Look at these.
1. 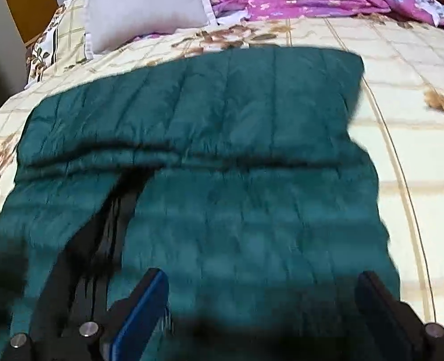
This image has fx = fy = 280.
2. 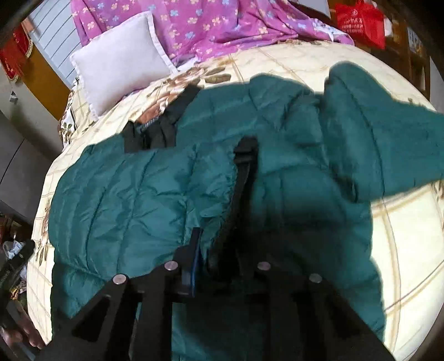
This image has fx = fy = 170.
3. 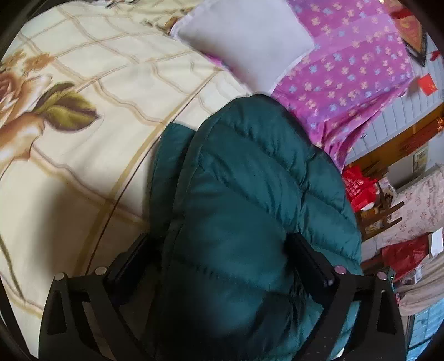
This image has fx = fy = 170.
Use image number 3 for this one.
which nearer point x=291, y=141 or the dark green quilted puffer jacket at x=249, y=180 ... The dark green quilted puffer jacket at x=249, y=180.
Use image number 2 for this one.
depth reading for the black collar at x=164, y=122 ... 22 centimetres.
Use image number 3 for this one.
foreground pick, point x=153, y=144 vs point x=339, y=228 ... Point x=339, y=228.
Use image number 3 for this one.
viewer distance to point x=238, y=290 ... 6 centimetres.
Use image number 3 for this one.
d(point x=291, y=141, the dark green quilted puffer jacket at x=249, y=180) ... 5 centimetres.
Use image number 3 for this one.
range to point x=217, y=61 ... 40 centimetres.
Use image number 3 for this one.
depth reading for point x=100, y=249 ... 8 centimetres.
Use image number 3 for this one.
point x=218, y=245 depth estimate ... 7 centimetres.
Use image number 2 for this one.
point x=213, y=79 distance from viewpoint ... 32 centimetres.
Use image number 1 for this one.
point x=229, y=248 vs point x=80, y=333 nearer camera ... Point x=80, y=333.
